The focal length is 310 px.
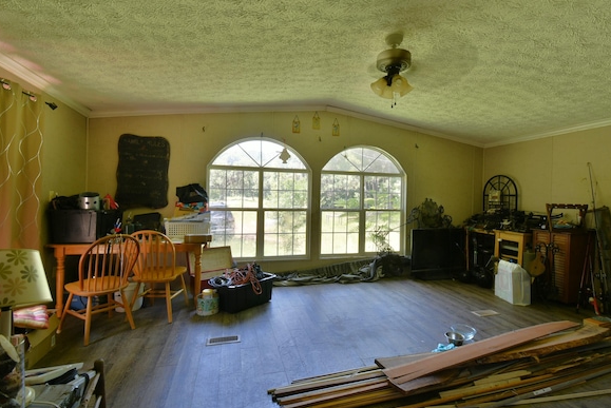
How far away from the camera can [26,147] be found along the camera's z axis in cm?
275

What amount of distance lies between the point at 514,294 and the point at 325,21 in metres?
3.74

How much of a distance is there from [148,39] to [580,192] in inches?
199

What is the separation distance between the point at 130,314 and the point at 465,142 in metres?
5.51

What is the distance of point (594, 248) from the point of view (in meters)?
3.65

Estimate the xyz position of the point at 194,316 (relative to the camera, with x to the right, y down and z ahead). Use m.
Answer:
(-1.15, 1.17, 3.31)

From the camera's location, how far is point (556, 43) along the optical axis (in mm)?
2228

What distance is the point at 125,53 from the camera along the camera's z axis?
2.53m

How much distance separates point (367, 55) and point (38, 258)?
276 centimetres

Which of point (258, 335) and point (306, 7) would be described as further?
point (258, 335)

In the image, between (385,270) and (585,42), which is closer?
(585,42)

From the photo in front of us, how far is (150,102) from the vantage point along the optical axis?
3938mm

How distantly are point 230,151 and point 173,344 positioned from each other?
2771 mm

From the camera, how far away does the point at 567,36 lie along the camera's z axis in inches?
83.5

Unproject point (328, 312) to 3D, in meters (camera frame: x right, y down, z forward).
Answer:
(0.26, 1.19, 3.44)

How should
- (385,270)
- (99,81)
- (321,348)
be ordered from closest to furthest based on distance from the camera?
(321,348) → (99,81) → (385,270)

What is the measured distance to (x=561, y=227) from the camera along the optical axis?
3775mm

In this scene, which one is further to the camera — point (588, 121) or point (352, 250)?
point (352, 250)

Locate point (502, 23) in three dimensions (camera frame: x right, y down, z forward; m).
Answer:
(1.36, -1.24, 2.10)

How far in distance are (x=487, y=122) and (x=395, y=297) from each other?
2.75 m

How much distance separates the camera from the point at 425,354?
2.36m

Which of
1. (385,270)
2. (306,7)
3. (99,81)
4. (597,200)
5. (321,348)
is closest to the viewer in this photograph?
(306,7)

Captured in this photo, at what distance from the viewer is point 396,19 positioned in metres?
2.19
